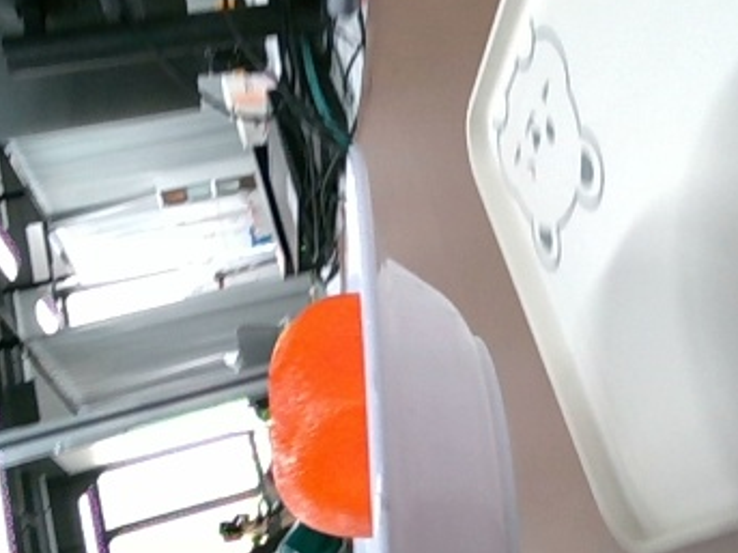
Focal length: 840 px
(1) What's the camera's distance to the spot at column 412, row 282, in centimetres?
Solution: Approximately 20.0 cm.
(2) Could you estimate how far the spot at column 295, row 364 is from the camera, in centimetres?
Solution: Approximately 21.0 cm.
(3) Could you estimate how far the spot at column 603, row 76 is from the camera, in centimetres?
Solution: Approximately 35.1 cm.
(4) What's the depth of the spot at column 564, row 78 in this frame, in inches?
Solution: Approximately 15.2 in.
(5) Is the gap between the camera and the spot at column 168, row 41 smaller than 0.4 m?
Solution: No.
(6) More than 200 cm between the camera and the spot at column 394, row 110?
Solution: No.
